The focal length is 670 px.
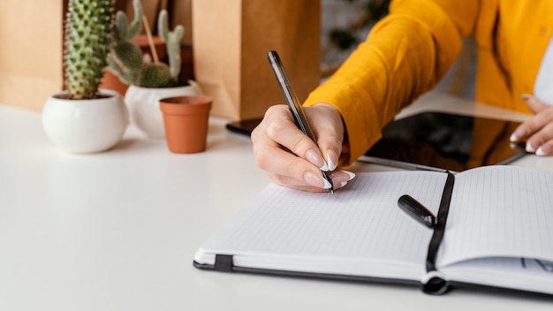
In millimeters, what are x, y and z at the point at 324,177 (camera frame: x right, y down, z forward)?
(52, 23, 719)

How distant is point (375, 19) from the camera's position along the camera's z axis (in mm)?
3588

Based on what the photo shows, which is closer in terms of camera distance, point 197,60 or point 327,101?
point 327,101

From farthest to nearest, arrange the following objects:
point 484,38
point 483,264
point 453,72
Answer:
point 453,72, point 484,38, point 483,264

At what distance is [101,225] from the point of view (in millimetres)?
713

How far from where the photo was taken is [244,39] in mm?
1184

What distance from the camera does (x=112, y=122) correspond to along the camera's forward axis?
1.01 meters

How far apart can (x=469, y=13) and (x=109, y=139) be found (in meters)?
0.82

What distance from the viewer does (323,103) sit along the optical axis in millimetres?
916

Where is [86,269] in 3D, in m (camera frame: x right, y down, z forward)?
(-0.17, 0.10, 0.60)

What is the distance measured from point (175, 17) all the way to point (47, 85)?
1.19 feet

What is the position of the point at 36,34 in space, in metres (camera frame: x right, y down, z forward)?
(-0.46, -0.23, 1.27)

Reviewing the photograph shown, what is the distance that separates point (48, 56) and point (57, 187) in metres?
0.50

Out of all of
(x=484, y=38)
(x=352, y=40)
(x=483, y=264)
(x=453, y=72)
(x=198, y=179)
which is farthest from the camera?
(x=352, y=40)

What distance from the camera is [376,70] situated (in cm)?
107

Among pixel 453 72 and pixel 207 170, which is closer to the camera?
pixel 207 170

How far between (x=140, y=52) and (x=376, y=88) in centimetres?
40

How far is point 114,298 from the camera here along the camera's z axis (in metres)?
0.55

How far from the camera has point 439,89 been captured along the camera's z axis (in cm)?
255

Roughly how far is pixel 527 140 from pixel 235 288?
2.03ft

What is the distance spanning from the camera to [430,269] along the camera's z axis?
541 mm

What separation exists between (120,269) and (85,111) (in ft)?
1.46
